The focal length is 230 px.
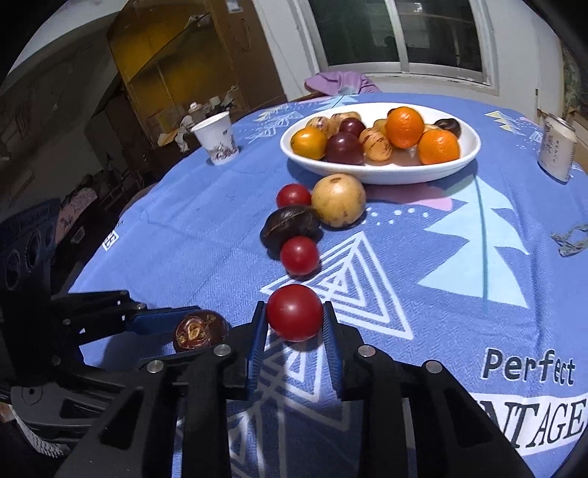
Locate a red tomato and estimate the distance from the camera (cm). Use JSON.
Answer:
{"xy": [295, 313], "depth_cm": 10.9}

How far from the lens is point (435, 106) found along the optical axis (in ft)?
1.160

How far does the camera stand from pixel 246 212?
0.239 metres

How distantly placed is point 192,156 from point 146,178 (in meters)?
1.630

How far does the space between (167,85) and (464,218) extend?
7.286 feet

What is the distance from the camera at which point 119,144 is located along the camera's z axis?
2.417 meters

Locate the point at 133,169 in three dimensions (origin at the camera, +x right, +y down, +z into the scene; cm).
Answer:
(-140.6, -70.9, 150.4)

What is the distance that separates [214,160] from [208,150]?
23mm

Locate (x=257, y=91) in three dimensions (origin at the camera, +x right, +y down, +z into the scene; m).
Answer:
(-0.222, -0.938, 1.079)

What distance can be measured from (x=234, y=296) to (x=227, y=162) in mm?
287

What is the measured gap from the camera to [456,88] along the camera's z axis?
0.770m

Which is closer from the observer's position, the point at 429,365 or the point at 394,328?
the point at 429,365

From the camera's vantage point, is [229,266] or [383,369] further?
[229,266]

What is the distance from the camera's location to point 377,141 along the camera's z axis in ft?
0.647

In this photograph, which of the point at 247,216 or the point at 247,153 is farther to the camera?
the point at 247,153

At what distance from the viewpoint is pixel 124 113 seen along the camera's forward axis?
6.706 ft

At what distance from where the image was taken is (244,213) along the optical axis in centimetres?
23.8

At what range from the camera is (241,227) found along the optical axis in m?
0.223
